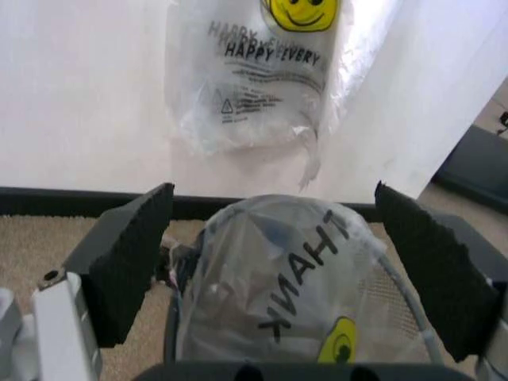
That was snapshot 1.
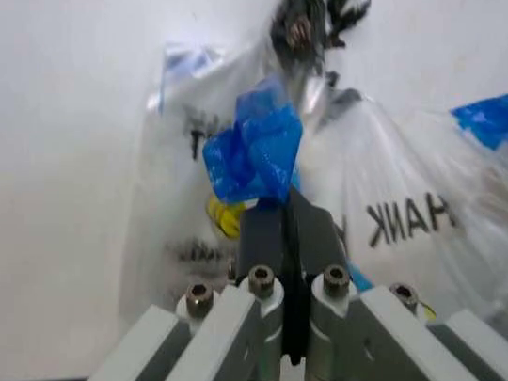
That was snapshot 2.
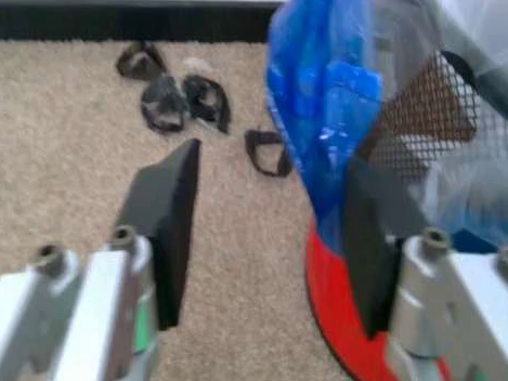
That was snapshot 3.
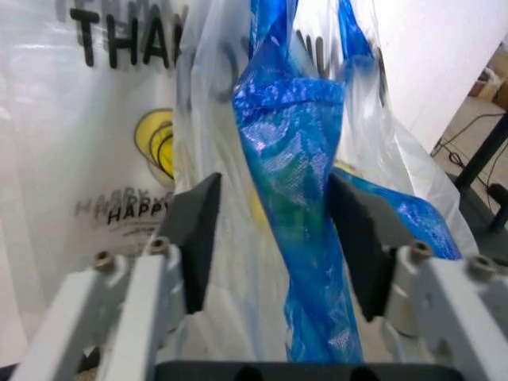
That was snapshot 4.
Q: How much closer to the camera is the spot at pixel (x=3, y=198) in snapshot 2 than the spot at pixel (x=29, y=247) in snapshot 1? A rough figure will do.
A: 0.06 metres.
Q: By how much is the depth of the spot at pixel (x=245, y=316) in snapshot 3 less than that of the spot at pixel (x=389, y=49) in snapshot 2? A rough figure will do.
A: 0.11 metres.
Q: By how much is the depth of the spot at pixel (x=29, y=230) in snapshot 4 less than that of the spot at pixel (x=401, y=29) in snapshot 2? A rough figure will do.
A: 0.23 metres.
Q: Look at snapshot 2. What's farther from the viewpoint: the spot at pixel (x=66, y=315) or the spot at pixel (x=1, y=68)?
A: The spot at pixel (x=66, y=315).
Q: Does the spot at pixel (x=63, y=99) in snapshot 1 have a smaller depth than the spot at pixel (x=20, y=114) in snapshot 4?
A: No.
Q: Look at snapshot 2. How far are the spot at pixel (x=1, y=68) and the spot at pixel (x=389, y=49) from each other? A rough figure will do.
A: Roughly 0.50 metres.
